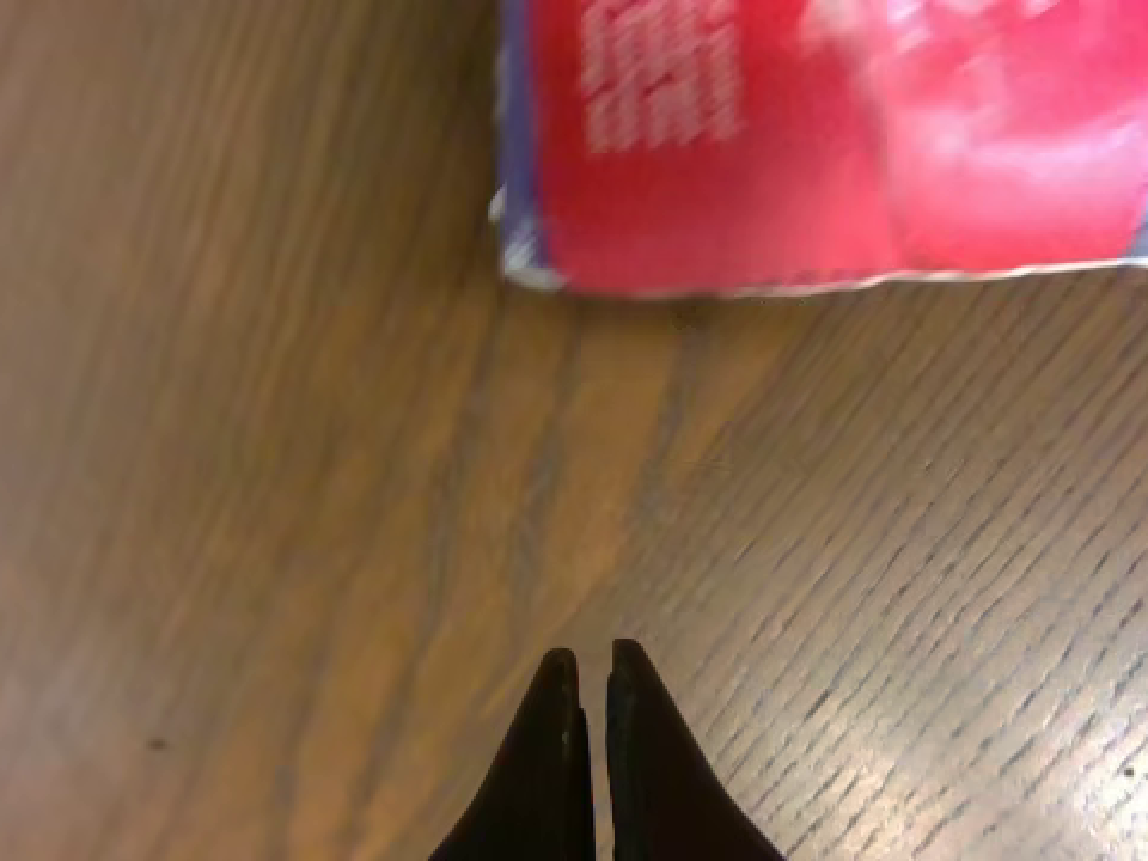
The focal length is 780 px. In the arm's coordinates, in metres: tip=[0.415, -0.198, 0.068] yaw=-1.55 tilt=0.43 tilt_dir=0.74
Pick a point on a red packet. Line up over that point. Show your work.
Red packet: pixel (845, 132)
Spot straight below the gripper: (678, 550)
Gap right in the picture: about 0.029 m
Gap up in the picture: about 0.073 m
Picture right, in the arm's axes = (cos(yaw), sin(yaw)) = (cos(-1.55), sin(-1.55)) = (0.021, -1.000)
Picture up, in the arm's axes = (-sin(yaw), cos(yaw)) = (1.000, 0.021)
Move = gap right * picture right + gap up * picture up = 0.029 * (0.021, -1.000) + 0.073 * (1.000, 0.021) = (0.074, -0.027) m
New position = tip + move = (0.415, -0.198) + (0.074, -0.027) = (0.489, -0.225) m
Distance to move = sqrt(0.074^2 + (-0.027)^2) = 0.079 m
Lined up to begin with (within 0.02 m)? 0.079 >= 0.02, so no
